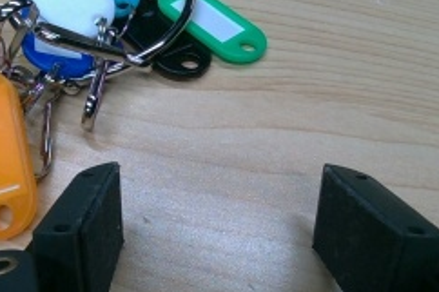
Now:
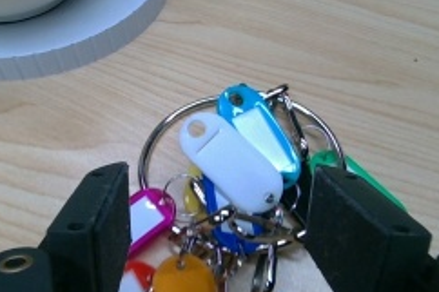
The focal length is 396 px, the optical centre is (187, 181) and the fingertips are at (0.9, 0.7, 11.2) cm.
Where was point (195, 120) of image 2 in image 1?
out of view
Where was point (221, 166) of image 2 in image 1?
out of view
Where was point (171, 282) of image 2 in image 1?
out of view
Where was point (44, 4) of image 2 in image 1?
out of view
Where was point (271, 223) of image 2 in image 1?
[99, 46]
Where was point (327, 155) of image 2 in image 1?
out of view
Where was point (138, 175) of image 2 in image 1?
out of view
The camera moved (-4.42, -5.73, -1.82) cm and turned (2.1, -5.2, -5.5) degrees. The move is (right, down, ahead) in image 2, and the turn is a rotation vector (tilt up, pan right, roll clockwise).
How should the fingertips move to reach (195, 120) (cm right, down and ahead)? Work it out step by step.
Match in image 1: out of view, so can't triangulate
Depth by eye ≈ 15.8 cm
Right of the camera = (x − centre x) × depth ÷ focal length = (195 − 187) × 15.8 ÷ 396 = 0.3 cm
Down from the camera = (y − centre y) × depth ÷ focal length = (120 − 181) × 15.8 ÷ 396 = -2.4 cm
From the fingertips = (right, down, depth) − fingertips = (0.3, -2.4, 15.8) − (0.9, 0.7, 11.2) = (-0.6, -3.1, 4.6) cm
Between the fingers? no
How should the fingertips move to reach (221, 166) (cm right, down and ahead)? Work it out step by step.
Match in image 1: out of view, so can't triangulate
Depth by eye ≈ 15.3 cm
Right of the camera = (x − centre x) × depth ÷ focal length = (221 − 187) × 15.3 ÷ 396 = 1.3 cm
Down from the camera = (y − centre y) × depth ÷ focal length = (166 − 181) × 15.3 ÷ 396 = -0.6 cm
From the fingertips = (right, down, depth) − fingertips = (1.3, -0.6, 15.3) − (0.9, 0.7, 11.2) = (0.4, -1.3, 4.1) cm
Between the fingers? no
